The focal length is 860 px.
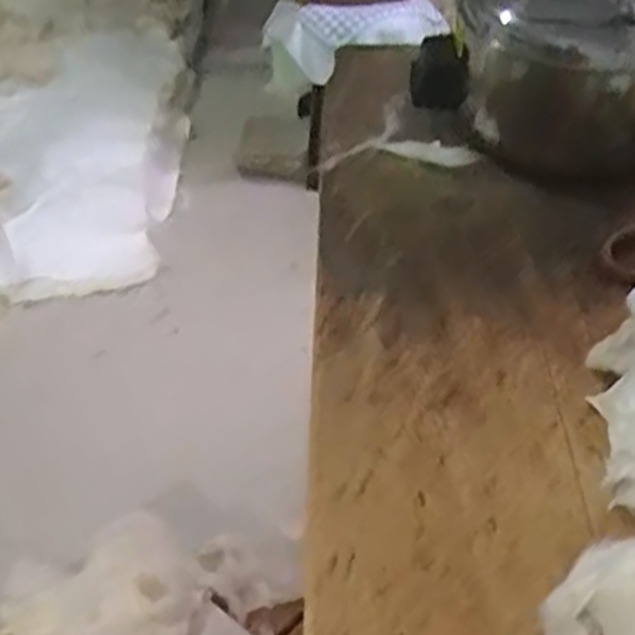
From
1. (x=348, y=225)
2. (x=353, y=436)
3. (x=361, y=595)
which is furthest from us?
(x=348, y=225)

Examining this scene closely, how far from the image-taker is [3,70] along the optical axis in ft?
7.459

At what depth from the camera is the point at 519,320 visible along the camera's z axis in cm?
59.4

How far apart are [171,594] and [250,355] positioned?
995 millimetres

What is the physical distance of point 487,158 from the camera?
0.736m

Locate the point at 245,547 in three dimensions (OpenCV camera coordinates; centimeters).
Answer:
(-11.9, 38.2, 145.6)

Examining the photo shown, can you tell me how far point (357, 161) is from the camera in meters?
0.735

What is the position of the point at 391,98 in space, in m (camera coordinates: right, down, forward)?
(0.072, -0.213, 0.823)

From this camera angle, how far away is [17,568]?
1.470m

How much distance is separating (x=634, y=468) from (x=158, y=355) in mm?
1727

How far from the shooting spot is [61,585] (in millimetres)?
1291

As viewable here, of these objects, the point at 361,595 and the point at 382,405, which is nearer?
the point at 361,595

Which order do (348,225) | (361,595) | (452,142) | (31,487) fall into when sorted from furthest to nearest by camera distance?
(31,487), (452,142), (348,225), (361,595)

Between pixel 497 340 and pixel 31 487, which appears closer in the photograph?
pixel 497 340

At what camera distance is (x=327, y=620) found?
43.1 centimetres

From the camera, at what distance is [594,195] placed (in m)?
0.696

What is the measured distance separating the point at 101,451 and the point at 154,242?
0.618 meters

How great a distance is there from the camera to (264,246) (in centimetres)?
198.6

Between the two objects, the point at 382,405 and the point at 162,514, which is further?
the point at 162,514

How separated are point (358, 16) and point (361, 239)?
154.5 centimetres

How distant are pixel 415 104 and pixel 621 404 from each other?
35.9 cm

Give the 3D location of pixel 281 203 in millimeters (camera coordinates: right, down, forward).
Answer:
(-80, -262, 1971)

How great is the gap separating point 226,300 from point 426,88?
1.338m
